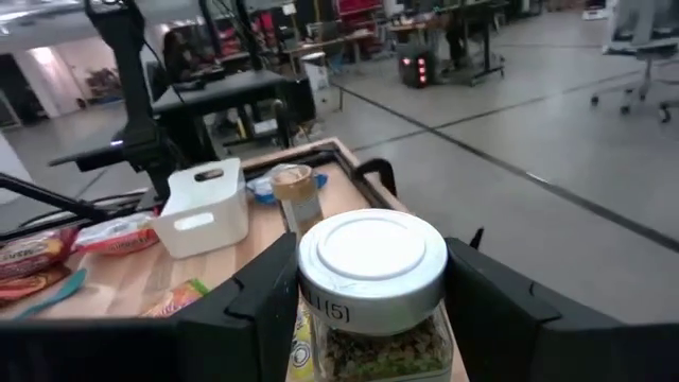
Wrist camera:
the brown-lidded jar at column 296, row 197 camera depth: 0.5 metres
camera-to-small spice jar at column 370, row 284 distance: 0.1 metres
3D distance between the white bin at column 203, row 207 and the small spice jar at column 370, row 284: 0.5 metres
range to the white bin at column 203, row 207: 0.5 metres
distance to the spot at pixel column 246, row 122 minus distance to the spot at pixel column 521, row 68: -1.1 metres
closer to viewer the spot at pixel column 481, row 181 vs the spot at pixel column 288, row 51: the spot at pixel column 481, row 181
